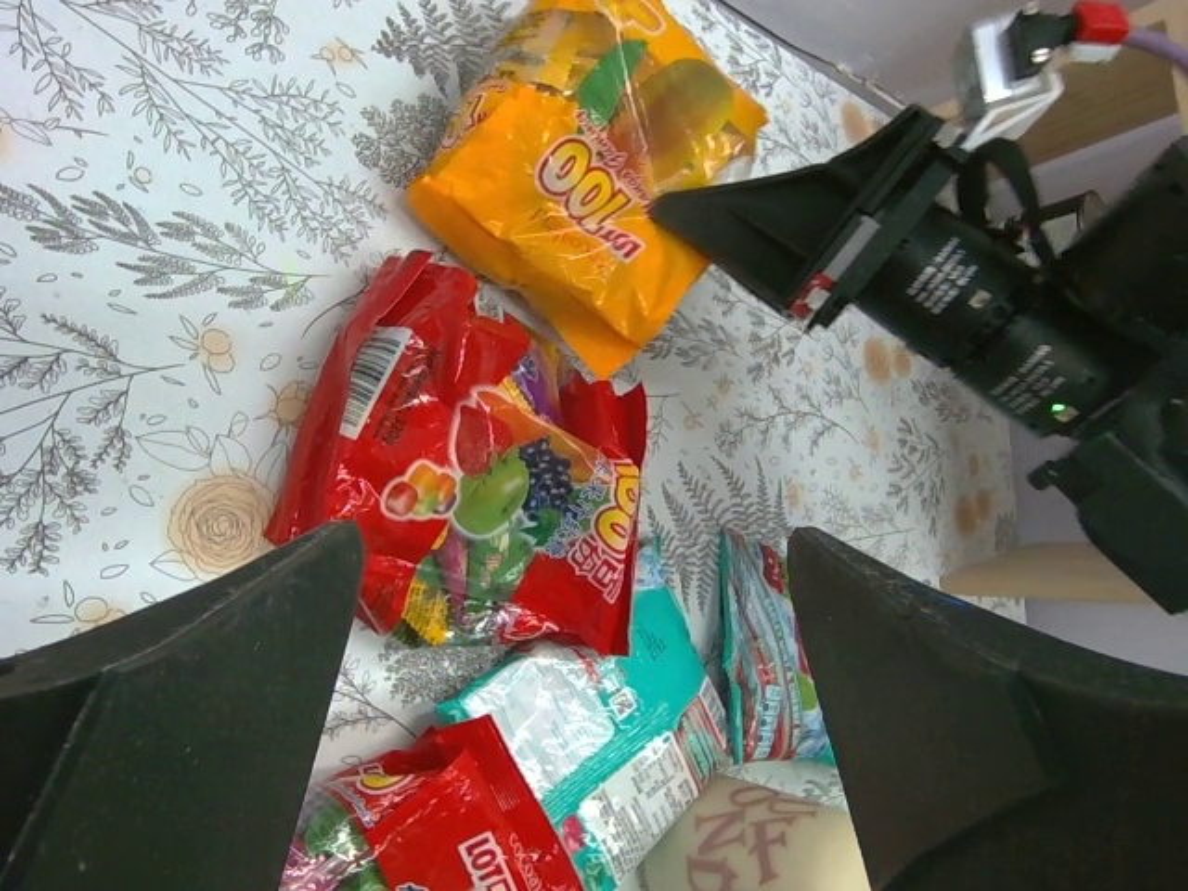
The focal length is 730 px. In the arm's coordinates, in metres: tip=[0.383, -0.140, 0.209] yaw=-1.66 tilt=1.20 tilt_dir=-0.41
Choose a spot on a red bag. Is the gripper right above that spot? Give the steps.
Red bag: pixel (485, 464)
Spot straight below the gripper: (282, 569)
Offset right in the picture ≈ 0.053 m
Offset up in the picture ≈ 0.040 m
Picture right, in the arm's axes = (cos(yaw), sin(yaw)) = (cos(-1.66), sin(-1.66)) = (-0.089, -0.996)
Picture up, in the arm's axes = (-sin(yaw), cos(yaw)) = (0.996, -0.089)
Move = offset right · picture right + offset up · picture up = 0.053 · (-0.089, -0.996) + 0.040 · (0.996, -0.089) = (0.035, -0.056) m
New position = tip + move = (0.383, -0.140) + (0.035, -0.056) = (0.418, -0.196) m
Distance to move = √(0.035² + (-0.056)²) = 0.066 m
Lined up (within 0.02 m)? 0.066 ≥ 0.02, so no
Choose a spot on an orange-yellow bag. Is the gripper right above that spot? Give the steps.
Orange-yellow bag: pixel (600, 112)
Spot straight below the gripper: (282, 569)
Offset right in the picture ≈ 0.092 m
Offset up in the picture ≈ 0.201 m
Picture right, in the arm's axes = (cos(yaw), sin(yaw)) = (cos(-1.66), sin(-1.66)) = (-0.089, -0.996)
Picture up, in the arm's axes = (-sin(yaw), cos(yaw)) = (0.996, -0.089)
Move = offset right · picture right + offset up · picture up = 0.092 · (-0.089, -0.996) + 0.201 · (0.996, -0.089) = (0.192, -0.110) m
New position = tip + move = (0.383, -0.140) + (0.192, -0.110) = (0.575, -0.250) m
Distance to move = √(0.192² + (-0.110)²) = 0.221 m
Lined up (within 0.02 m)? 0.221 ≥ 0.02, so no
